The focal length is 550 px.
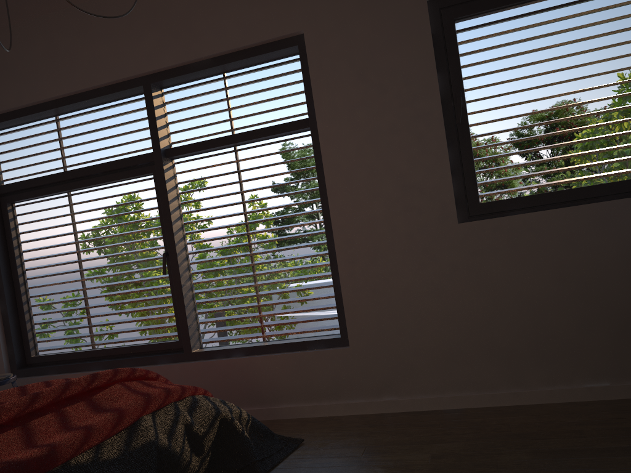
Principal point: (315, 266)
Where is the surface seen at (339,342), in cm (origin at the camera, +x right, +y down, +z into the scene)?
(15, 47, 340)

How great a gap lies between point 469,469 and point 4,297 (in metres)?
3.51

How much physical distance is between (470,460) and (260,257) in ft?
6.07

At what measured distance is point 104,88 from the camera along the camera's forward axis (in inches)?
147

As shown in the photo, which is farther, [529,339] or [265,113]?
[265,113]

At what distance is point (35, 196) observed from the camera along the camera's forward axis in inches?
159

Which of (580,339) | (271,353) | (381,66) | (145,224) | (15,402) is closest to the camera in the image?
(15,402)

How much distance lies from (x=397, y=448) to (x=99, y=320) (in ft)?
8.01

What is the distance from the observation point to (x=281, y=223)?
141 inches

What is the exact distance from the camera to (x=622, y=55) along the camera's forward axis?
2.90m

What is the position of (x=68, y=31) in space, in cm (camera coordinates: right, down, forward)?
(-168, -161, 372)

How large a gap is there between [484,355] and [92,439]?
2.12 meters

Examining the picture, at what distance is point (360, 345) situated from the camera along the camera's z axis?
130 inches

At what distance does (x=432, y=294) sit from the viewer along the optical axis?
318 centimetres

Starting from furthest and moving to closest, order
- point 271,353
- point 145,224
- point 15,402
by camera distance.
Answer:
point 145,224 > point 271,353 > point 15,402

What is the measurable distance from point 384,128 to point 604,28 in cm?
126

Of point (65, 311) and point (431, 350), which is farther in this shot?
point (65, 311)

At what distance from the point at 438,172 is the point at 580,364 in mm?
1318

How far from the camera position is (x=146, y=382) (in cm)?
263

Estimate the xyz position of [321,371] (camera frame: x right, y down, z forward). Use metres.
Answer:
(0.04, 0.65, 3.39)

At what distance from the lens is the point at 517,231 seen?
3027mm

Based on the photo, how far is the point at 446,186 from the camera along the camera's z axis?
3114 mm
